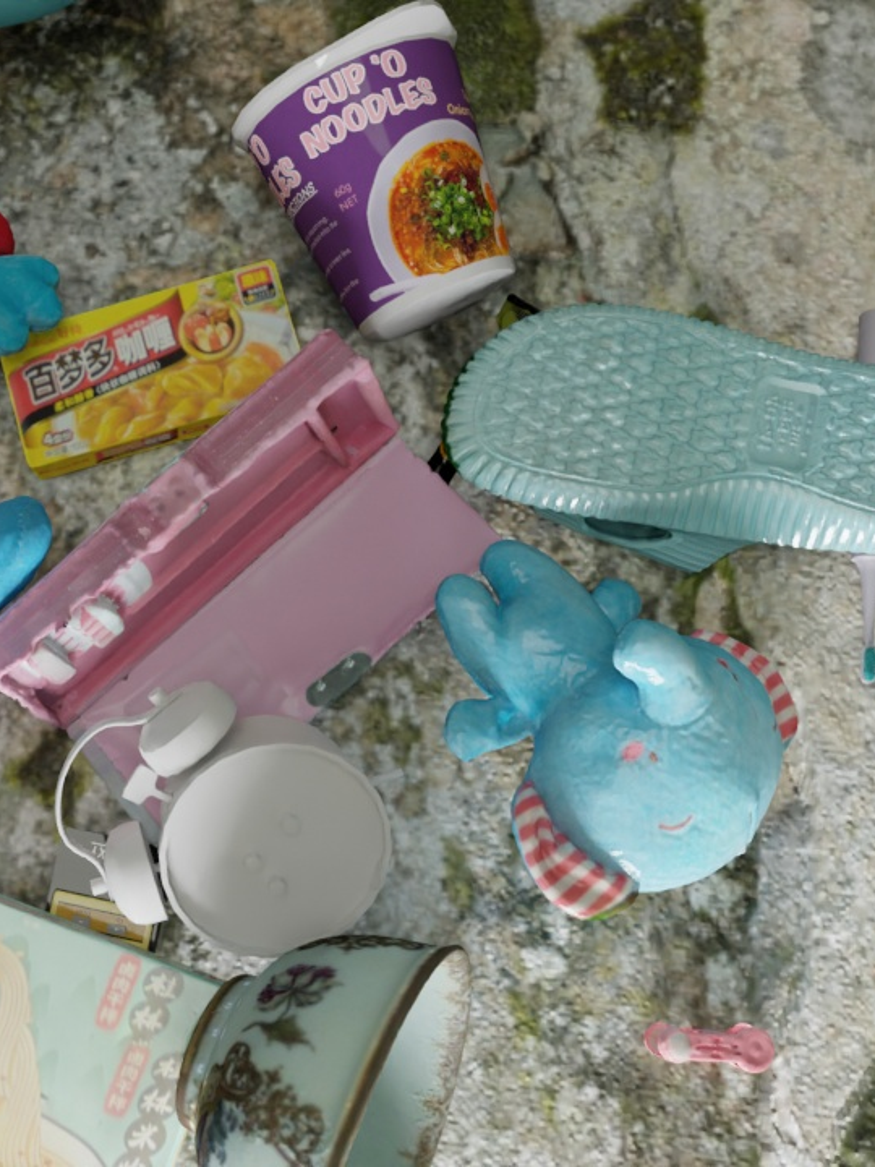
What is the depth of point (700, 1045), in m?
0.675
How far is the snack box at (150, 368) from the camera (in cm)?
77.6
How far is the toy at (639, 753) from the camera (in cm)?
68.0
